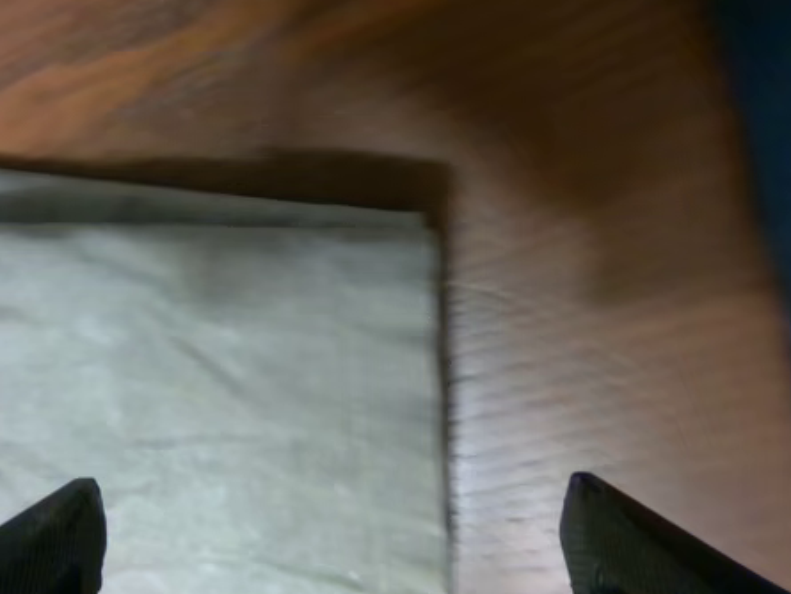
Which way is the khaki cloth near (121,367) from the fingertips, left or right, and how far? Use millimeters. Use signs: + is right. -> -56
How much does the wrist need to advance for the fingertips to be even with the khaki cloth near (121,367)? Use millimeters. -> 62
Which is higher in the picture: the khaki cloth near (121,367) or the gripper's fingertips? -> the khaki cloth near (121,367)
